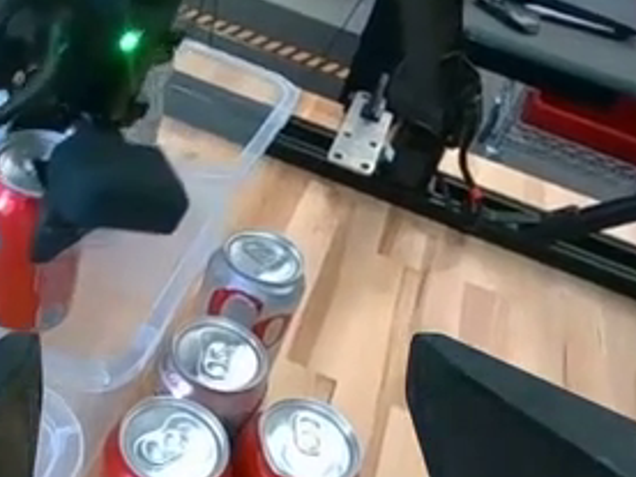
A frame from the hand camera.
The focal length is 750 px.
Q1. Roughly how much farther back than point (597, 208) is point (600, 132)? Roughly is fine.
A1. about 172 centimeters

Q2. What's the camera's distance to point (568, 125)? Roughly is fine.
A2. about 255 centimeters

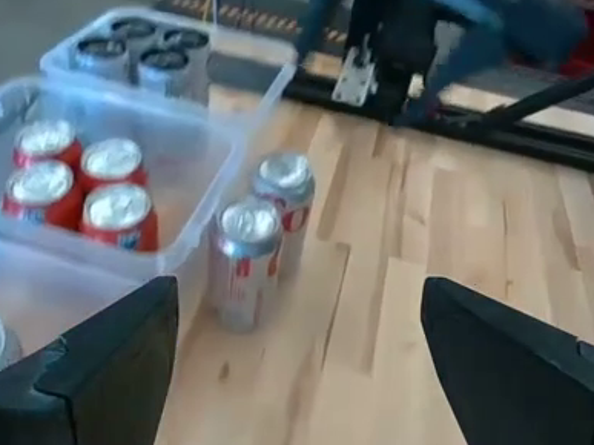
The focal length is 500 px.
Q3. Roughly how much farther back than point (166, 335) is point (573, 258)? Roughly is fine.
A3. about 53 centimeters

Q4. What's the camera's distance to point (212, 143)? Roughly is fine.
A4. about 47 centimeters

